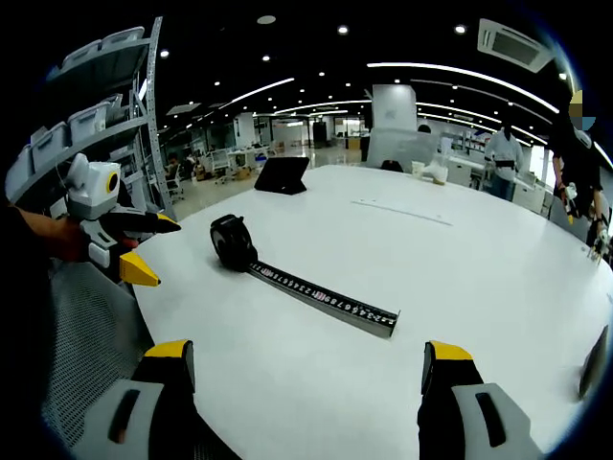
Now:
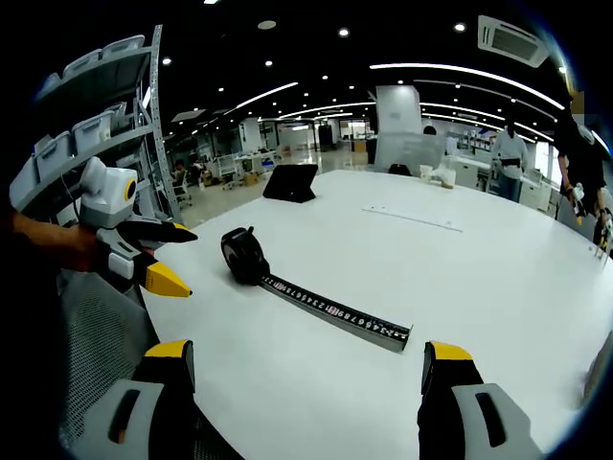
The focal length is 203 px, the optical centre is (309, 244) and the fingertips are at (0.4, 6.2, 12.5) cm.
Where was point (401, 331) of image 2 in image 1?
[388, 317]
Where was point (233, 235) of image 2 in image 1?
[221, 221]
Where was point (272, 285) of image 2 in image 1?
[259, 271]
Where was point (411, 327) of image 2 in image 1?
[398, 312]
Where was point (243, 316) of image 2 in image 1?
[231, 303]
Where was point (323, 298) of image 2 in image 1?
[309, 283]
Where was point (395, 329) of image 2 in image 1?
[382, 314]
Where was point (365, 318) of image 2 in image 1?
[352, 304]
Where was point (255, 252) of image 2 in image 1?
[243, 238]
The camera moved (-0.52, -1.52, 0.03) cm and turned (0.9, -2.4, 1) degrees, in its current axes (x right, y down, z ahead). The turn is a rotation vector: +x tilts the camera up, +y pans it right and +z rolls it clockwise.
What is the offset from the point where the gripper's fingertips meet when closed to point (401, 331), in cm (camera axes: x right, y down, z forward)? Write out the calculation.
Match in image 1: (388, 317)
Lens distortion: too large to triangulate
Depth by eye ≈ 20.2 cm
Right of the camera ≈ 10.6 cm
Down from the camera ≈ 10.1 cm
From the fingertips = (right, down, depth) - fingertips = (10.6, 10.1, 20.2) - (0.4, 6.2, 12.5) = (10.2, 3.9, 7.7) cm
Between the fingers? no
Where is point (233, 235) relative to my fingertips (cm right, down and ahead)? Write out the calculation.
Match in image 1: (221, 221)
Lens distortion: small
Without the rotation = (221, 221) rotated by (-0.9, 2.4, -1) degrees = (231, 226)
Shift in y = 226 - 235 = -9 px, too small to triangulate
Depth by eye ≈ 31.7 cm
Right of the camera ≈ -12.5 cm
Down from the camera ≈ -1.4 cm
From the fingertips = (right, down, depth) - fingertips = (-12.5, -1.4, 31.7) - (0.4, 6.2, 12.5) = (-12.9, -7.6, 19.2) cm
Between the fingers? no
